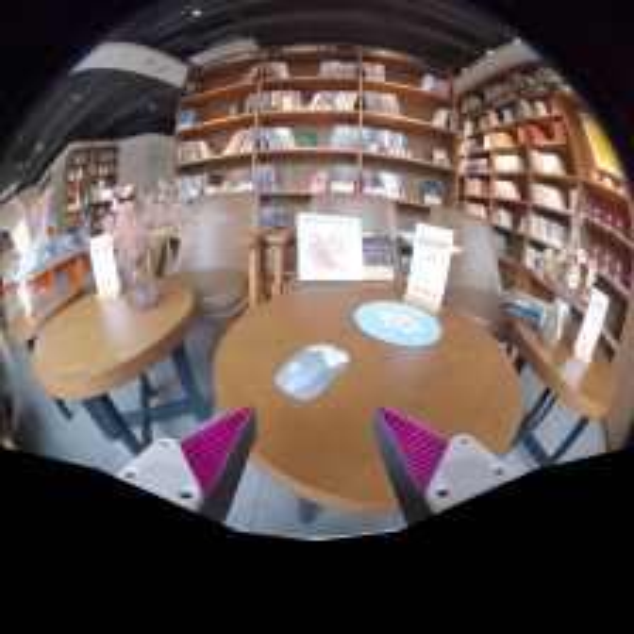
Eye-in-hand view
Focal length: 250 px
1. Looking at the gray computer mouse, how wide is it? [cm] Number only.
5.7
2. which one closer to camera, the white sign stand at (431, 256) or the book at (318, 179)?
white sign stand
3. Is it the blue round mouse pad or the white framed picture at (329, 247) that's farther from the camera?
white framed picture
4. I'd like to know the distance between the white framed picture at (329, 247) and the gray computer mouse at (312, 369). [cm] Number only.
77.5
